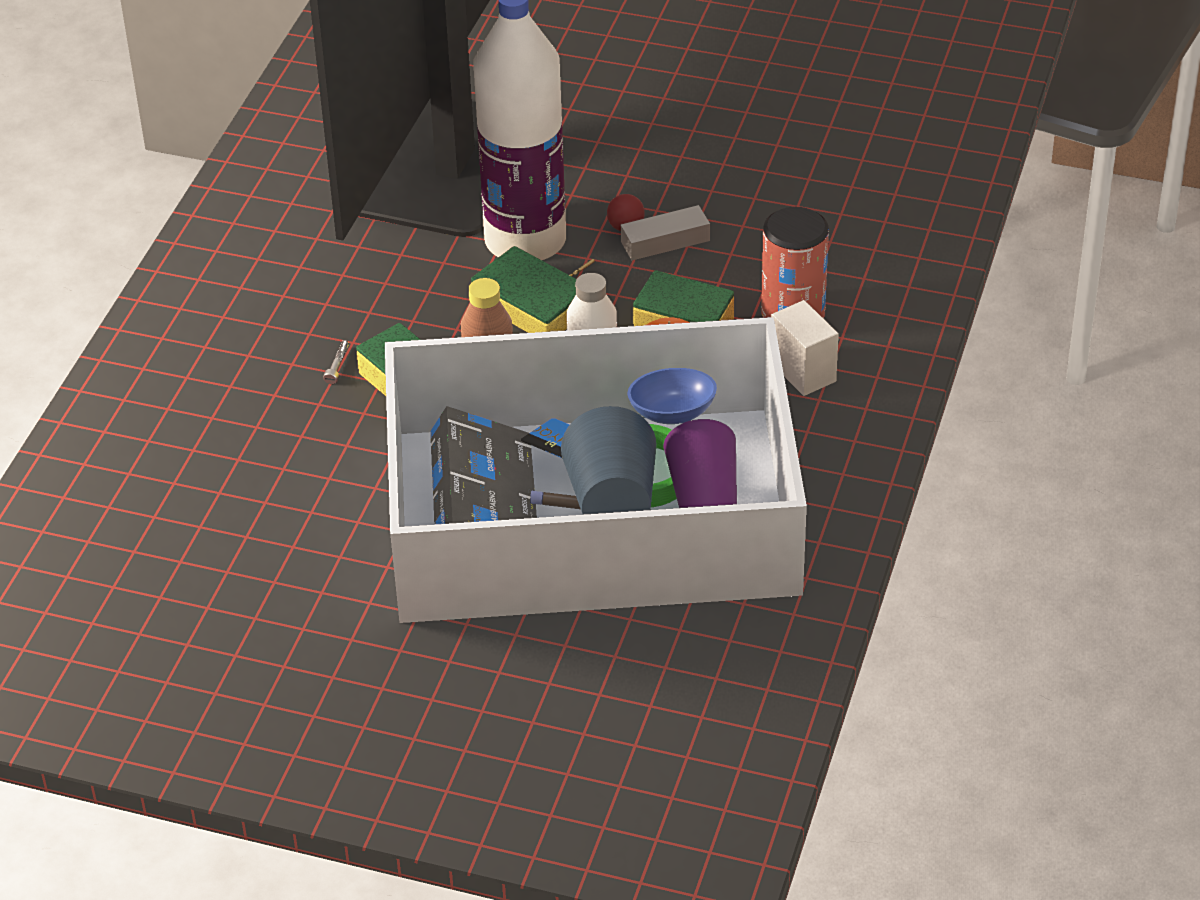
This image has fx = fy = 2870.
does the ball at (624, 210) sit further than 7 feet away from the lens
Return JSON.
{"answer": true}
camera to the bowl at (672, 395) distance pls
[feet] Return JSON.
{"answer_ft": 9.2}
Looking at this photo, what's the depth of the spot at (1128, 427), in feet? Return JSON.
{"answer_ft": 13.4}
Judging by depth only, is the box at (806, 347) nearer to the viewer than the spot at (550, 29)? Return JSON.
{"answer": true}
Which one's nearer, the spot at (1038, 91) or the spot at (494, 524)? Return JSON.
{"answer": "spot at (494, 524)"}
I want to know how far the sponge at (531, 290) is from the bowl at (672, 395). [feet] Return JSON.
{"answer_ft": 0.9}
